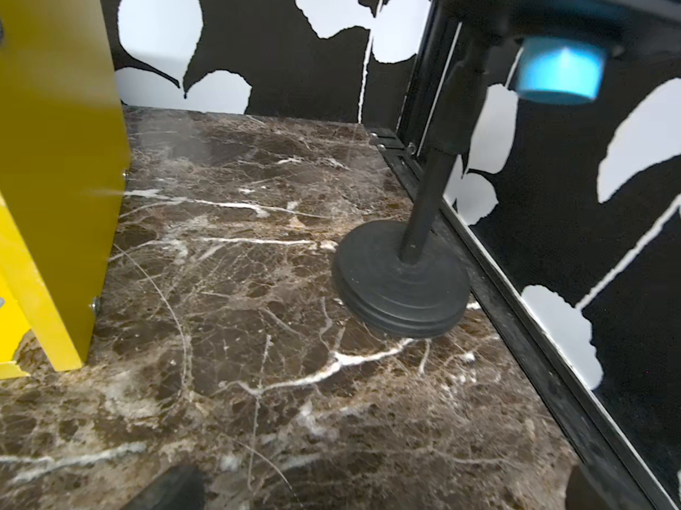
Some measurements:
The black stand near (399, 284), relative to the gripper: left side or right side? right
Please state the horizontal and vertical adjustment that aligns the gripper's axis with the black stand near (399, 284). right 0.012 metres, then down 0.041 metres
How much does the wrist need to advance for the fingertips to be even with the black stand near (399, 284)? approximately 0.168 metres
